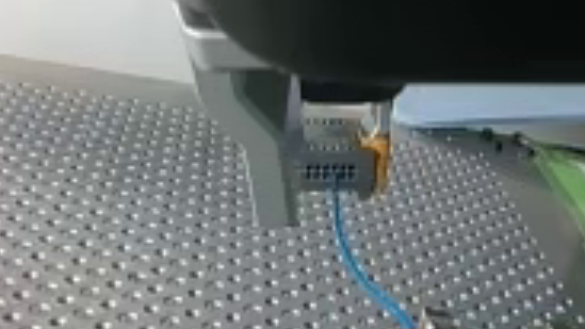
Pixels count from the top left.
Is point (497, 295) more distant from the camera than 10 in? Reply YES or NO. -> YES.
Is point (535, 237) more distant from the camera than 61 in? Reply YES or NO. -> NO.
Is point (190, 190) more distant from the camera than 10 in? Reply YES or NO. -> YES.
